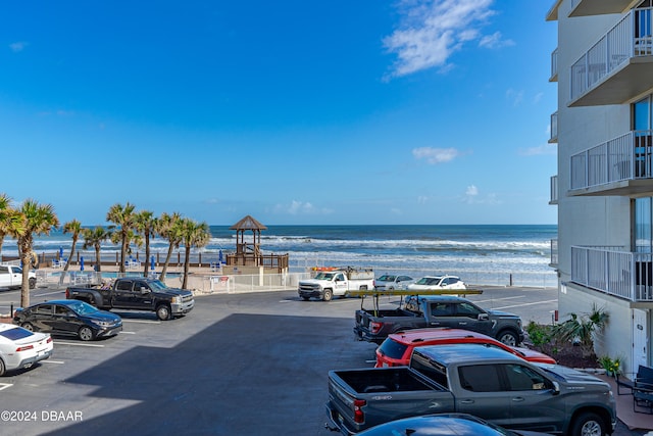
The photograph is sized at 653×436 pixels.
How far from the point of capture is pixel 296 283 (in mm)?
34562

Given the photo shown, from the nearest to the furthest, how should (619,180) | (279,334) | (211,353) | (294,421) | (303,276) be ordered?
(294,421)
(619,180)
(211,353)
(279,334)
(303,276)

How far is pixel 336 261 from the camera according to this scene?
49938mm

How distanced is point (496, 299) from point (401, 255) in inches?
1617

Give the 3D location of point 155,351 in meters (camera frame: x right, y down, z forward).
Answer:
(-5.54, 4.33, 15.69)

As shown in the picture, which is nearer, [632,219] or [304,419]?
[304,419]

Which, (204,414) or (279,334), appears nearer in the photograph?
(204,414)

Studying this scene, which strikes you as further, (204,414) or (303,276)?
(303,276)

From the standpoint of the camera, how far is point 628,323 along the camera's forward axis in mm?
13141

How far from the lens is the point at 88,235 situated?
36281 mm

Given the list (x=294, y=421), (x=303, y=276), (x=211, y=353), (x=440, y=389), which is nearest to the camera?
(x=440, y=389)

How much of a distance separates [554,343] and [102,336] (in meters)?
15.5

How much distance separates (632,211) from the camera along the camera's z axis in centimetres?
1337

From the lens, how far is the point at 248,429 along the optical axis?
9.31m

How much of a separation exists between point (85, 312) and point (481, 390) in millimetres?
14517

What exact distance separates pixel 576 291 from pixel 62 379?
53.5 feet

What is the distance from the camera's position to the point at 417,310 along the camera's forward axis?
642 inches

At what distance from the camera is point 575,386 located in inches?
333

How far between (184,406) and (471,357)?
20.6 ft

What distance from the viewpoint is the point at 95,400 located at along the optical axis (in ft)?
35.9

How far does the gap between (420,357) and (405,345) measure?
1.47 metres

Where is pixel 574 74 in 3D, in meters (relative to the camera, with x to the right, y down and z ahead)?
(7.21, -4.17, 14.04)

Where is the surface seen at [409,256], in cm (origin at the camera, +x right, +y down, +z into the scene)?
(1149, 536, 6688)
